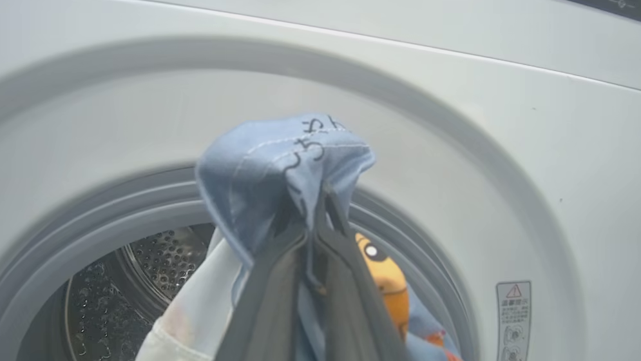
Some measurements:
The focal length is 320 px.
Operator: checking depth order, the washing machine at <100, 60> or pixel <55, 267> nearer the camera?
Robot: washing machine at <100, 60>
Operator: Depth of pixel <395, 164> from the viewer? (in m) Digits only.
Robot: 0.187
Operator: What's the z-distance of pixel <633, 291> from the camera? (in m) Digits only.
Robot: 0.225
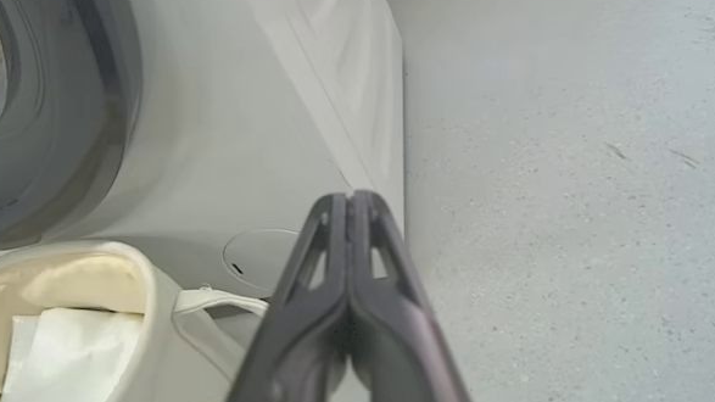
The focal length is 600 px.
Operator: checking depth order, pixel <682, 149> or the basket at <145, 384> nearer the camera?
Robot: basket at <145, 384>
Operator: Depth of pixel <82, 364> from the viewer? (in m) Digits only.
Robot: 0.620
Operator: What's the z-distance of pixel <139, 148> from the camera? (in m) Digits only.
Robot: 0.522
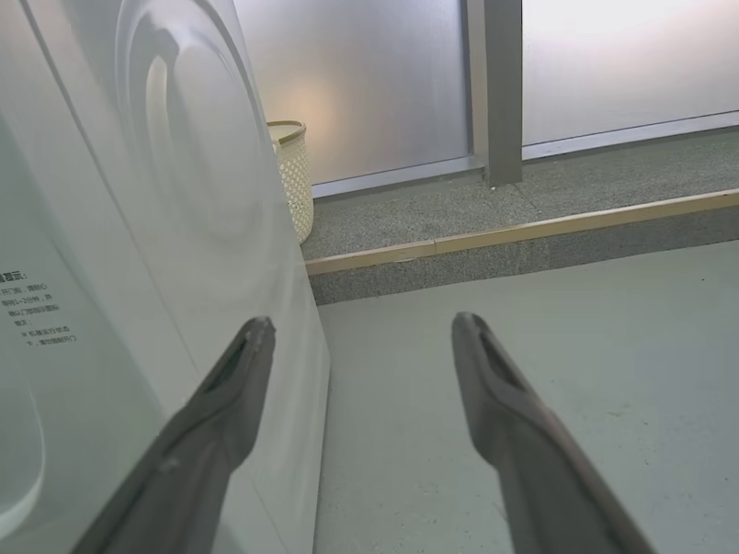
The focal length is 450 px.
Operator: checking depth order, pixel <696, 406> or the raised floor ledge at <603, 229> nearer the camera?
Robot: pixel <696, 406>
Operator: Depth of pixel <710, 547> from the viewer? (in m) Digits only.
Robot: 0.527
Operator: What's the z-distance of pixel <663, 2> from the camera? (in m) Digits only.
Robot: 1.088
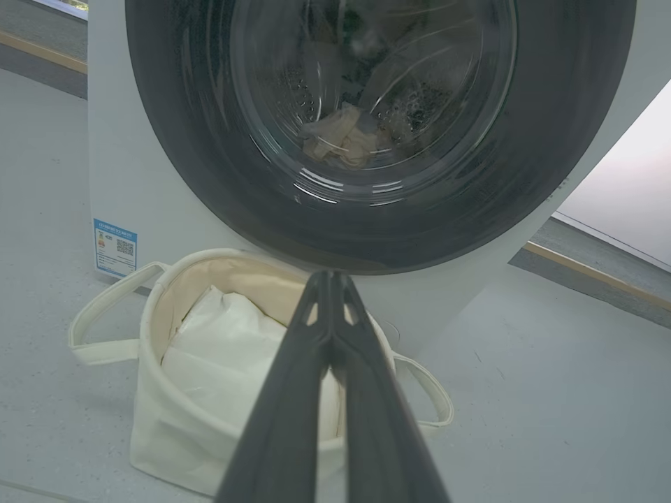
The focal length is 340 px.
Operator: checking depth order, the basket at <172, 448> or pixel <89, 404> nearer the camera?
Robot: basket at <172, 448>
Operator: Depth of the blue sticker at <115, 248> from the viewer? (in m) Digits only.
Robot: 0.592
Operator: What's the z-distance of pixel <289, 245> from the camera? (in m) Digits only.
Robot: 0.487
